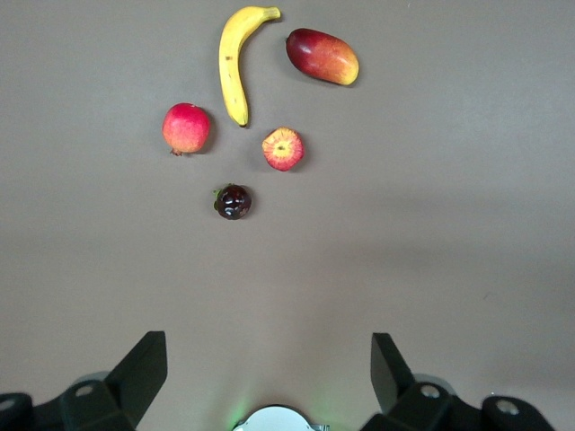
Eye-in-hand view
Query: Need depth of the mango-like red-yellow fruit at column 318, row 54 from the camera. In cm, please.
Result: 52.6 cm
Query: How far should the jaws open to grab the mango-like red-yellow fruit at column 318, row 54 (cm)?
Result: 6.4 cm
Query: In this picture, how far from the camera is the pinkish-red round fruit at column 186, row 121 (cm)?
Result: 54.6 cm
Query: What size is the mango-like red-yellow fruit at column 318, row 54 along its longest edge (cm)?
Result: 11.7 cm
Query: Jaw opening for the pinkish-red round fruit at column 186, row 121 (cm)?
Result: 7.7 cm
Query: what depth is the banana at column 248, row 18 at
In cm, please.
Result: 54.3 cm
